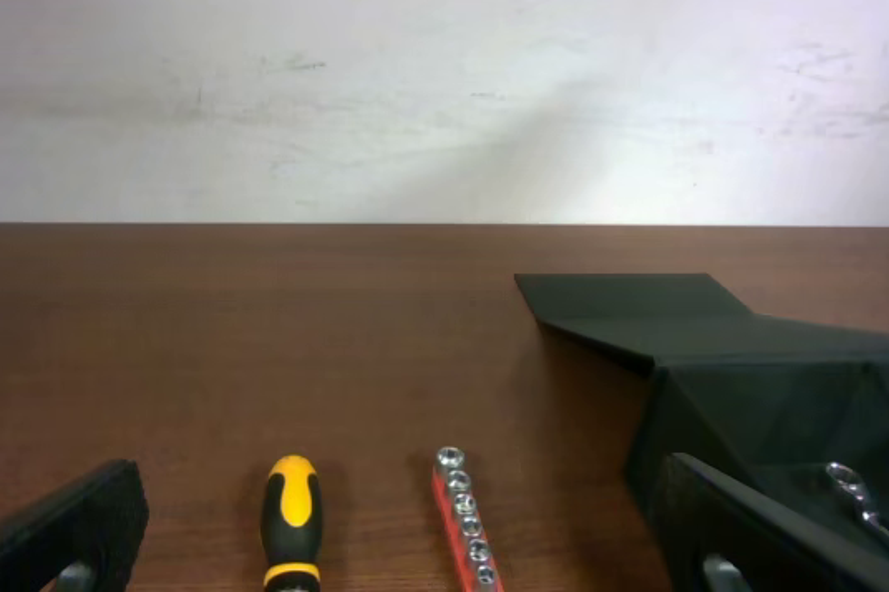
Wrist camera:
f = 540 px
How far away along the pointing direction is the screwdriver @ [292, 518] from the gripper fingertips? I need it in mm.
107 mm

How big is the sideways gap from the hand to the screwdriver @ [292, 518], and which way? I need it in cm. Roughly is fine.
5 cm left

